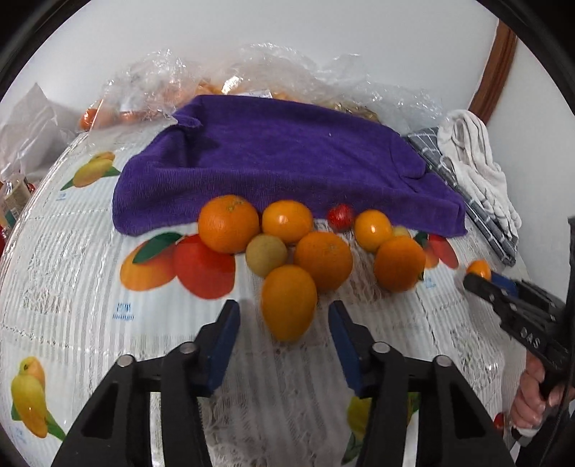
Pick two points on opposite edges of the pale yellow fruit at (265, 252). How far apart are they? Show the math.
Real span ~ 2.6 cm
Edges: (248, 265), (282, 241)
Span in pixels = sqrt((282 - 248)**2 + (265 - 241)**2) = 42 px
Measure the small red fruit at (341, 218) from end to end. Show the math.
Real span ~ 2.1 cm
Edges: (336, 205), (345, 230)
Span in pixels = sqrt((345 - 336)**2 + (230 - 205)**2) = 27 px
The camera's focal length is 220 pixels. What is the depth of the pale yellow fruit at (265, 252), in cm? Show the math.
Depth = focal length * real span / span in pixels = 220 * 2.6 / 42 = 13.6 cm
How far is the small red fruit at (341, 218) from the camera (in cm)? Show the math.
Depth = focal length * real span / span in pixels = 220 * 2.1 / 27 = 17.1 cm
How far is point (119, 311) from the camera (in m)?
0.105
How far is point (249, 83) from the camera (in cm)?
28.0
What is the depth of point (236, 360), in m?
0.109
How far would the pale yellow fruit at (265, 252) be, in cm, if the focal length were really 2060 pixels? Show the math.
Depth = focal length * real span / span in pixels = 2060 * 2.6 / 42 = 127.5 cm
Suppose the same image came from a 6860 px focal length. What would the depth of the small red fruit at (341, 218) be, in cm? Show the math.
Depth = focal length * real span / span in pixels = 6860 * 2.1 / 27 = 533.6 cm
